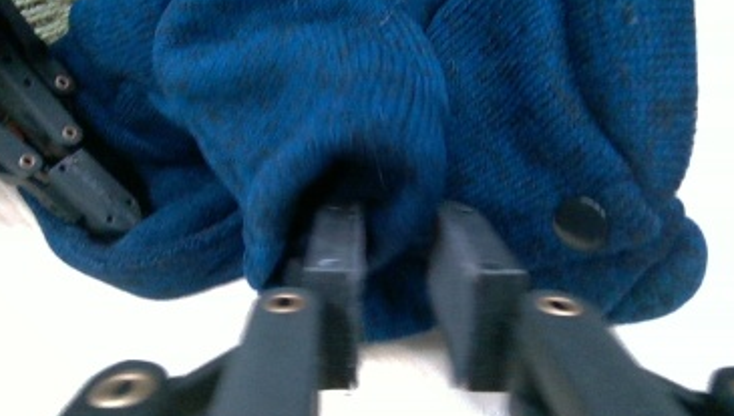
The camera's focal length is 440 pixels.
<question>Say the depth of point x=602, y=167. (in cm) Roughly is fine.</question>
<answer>10 centimeters</answer>
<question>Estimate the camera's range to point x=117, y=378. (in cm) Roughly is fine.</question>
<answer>6 centimeters</answer>
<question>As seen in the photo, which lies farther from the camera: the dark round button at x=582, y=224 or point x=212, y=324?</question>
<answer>point x=212, y=324</answer>
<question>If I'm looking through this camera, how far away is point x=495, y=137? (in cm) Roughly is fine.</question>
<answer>11 centimeters</answer>
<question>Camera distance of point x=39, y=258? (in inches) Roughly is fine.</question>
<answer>8 inches</answer>
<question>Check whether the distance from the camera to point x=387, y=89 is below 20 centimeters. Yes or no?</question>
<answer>yes</answer>
